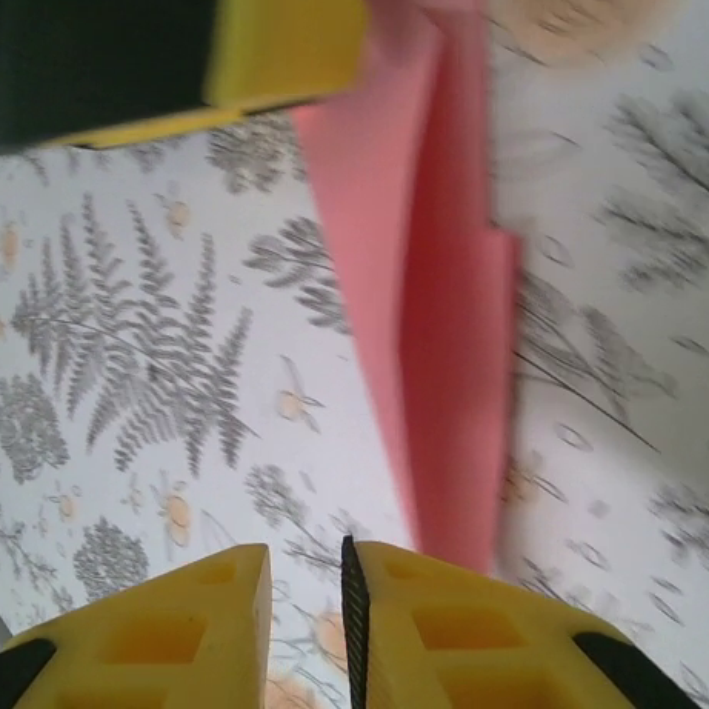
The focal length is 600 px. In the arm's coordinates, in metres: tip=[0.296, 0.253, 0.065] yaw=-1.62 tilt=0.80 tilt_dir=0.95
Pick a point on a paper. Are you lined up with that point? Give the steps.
Paper: pixel (396, 148)
Going straight down, the gripper lands at: (459, 492)
Offset right in the image ≈ -0.015 m
Offset up in the image ≈ 0.076 m
Image right, in the arm's axes = (cos(yaw), sin(yaw)) = (cos(-1.62), sin(-1.62)) = (-0.049, -0.999)
Image up, in the arm's axes = (-sin(yaw), cos(yaw)) = (0.999, -0.049)
Move = offset right · image right + offset up · image up = -0.015 · (-0.049, -0.999) + 0.076 · (0.999, -0.049) = (0.077, 0.011) m
Target = tip + move = (0.296, 0.253) + (0.077, 0.011) = (0.373, 0.264) m
Length of the move = √(0.077² + 0.011²) = 0.078 m
Lined up (within 0.02 m)? 0.078 ≥ 0.02, so no
